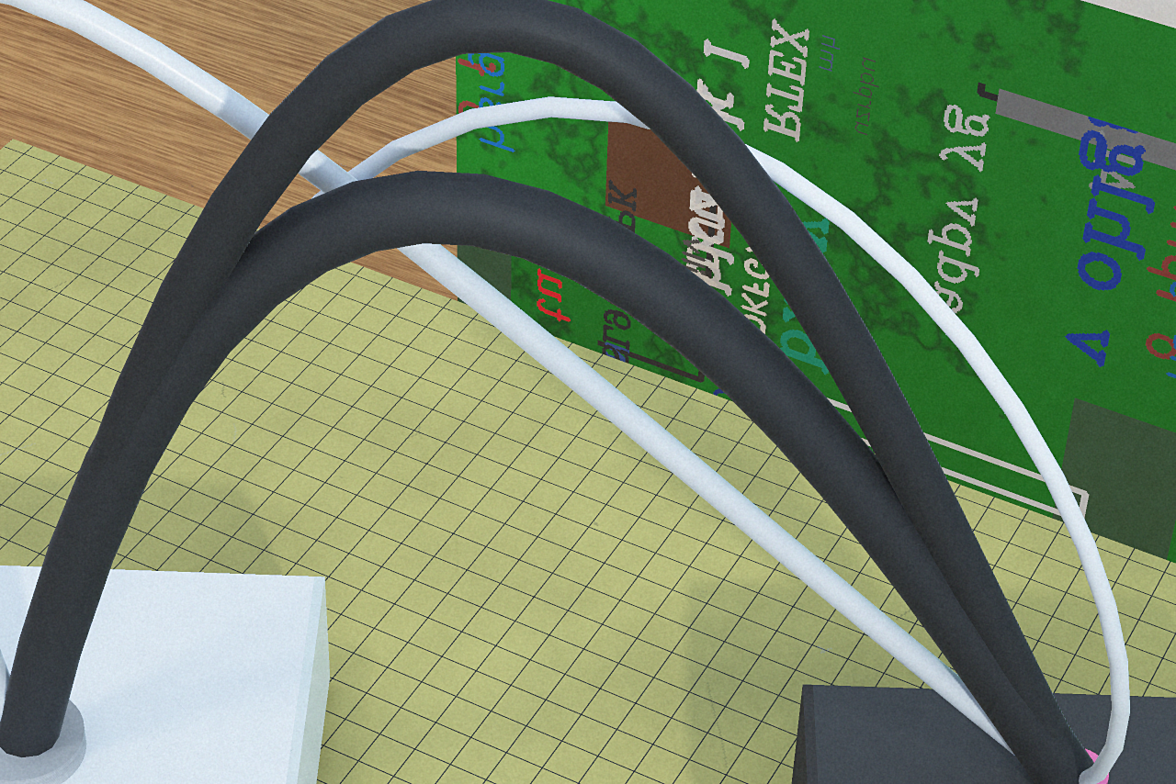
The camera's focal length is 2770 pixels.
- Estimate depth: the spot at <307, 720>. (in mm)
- 588 mm
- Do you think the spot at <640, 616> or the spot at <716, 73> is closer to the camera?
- the spot at <640, 616>
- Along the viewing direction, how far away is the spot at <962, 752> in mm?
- 579 mm
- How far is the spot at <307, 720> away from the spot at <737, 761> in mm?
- 101 mm
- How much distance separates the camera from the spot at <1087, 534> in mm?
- 488 mm
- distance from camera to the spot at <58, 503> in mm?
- 681 mm
